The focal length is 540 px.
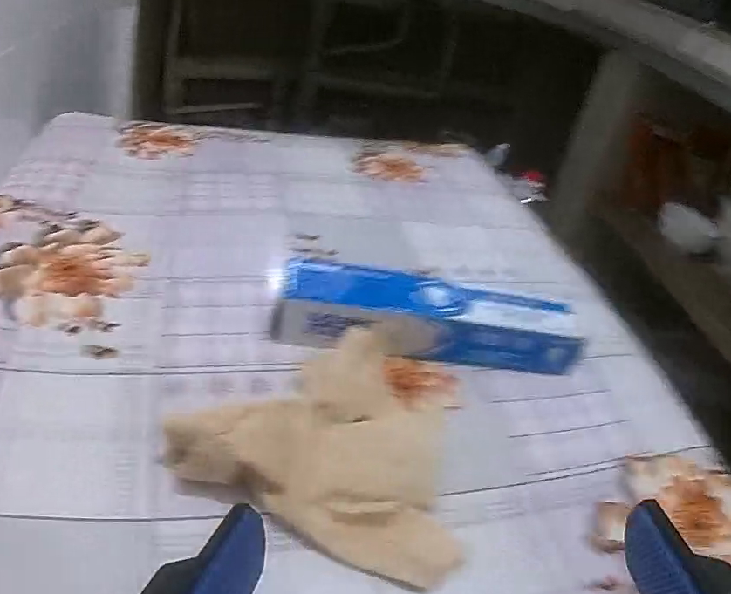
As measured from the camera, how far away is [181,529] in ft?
0.721

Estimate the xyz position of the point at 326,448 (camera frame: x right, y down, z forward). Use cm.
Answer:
(-1.9, 7.1, 24.8)

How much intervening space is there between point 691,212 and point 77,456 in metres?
1.048

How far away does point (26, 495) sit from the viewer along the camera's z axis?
0.688 ft

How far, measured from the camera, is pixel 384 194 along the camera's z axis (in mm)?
540

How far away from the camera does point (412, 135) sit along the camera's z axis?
134.2cm

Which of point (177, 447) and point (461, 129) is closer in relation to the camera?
point (177, 447)

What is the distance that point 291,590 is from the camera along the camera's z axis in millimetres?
205

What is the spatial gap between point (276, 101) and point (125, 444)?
4.334 ft

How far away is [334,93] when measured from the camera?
4.403ft

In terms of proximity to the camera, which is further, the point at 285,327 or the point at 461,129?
the point at 461,129

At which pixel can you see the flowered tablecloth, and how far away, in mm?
(35, 427), 242 mm

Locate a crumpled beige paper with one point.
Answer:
[323,475]

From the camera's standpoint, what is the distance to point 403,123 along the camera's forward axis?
4.644ft

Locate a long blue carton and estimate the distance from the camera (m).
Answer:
(427, 327), 0.331 m

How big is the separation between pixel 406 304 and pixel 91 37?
803 millimetres

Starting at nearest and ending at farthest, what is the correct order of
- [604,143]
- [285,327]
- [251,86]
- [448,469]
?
1. [448,469]
2. [285,327]
3. [604,143]
4. [251,86]

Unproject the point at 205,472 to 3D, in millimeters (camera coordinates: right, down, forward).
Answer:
(-76, 78, 231)

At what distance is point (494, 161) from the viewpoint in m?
1.228

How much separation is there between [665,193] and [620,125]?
169 millimetres
